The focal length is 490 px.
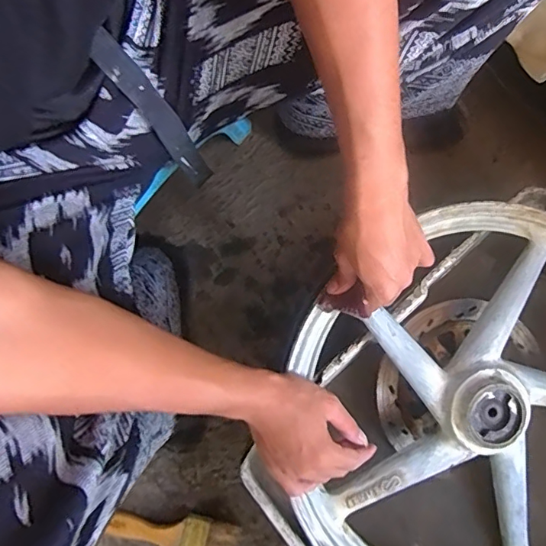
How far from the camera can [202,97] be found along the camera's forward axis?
1.520 feet

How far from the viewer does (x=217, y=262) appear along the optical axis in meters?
0.720

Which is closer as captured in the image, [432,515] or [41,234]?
[41,234]

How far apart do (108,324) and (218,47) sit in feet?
0.812

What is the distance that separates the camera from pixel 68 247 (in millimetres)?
434

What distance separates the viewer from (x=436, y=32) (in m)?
0.333

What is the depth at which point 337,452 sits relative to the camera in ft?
1.578

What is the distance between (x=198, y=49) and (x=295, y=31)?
0.316 ft

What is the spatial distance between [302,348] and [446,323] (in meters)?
0.193

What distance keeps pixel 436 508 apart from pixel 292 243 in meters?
0.379

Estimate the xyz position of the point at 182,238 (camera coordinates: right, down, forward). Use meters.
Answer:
(-0.125, -0.055, 0.735)

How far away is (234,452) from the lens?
2.234ft

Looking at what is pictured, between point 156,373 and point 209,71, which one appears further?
point 209,71

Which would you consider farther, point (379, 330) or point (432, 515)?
point (432, 515)

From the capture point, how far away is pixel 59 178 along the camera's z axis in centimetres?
45.5

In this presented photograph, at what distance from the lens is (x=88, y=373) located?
1.124 feet

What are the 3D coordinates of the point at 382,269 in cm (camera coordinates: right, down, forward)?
(9.3, -0.4, 40.3)

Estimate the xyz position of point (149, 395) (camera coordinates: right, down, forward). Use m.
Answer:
(-0.084, 0.084, 0.382)

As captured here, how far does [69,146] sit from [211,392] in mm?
240

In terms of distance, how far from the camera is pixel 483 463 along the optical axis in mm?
598

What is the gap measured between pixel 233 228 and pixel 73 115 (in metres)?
0.315

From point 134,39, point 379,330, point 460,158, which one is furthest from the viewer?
point 460,158

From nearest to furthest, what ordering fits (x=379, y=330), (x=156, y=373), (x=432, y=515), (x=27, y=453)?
1. (x=27, y=453)
2. (x=156, y=373)
3. (x=379, y=330)
4. (x=432, y=515)
